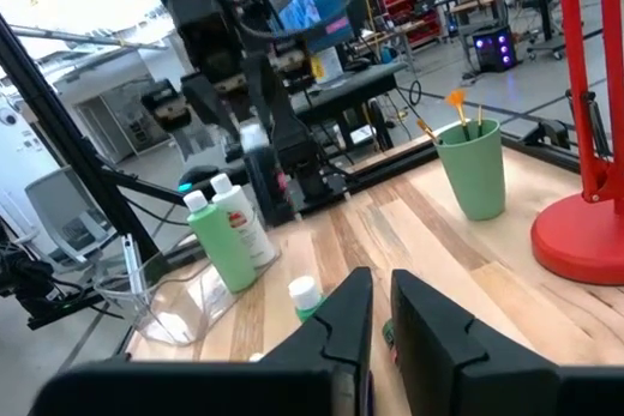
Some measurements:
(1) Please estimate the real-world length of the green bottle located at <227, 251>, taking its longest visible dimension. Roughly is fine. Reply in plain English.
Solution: About 17 centimeters, I think.
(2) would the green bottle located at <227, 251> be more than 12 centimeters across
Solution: no
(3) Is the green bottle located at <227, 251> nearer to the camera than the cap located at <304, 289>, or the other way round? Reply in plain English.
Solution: The cap is nearer.
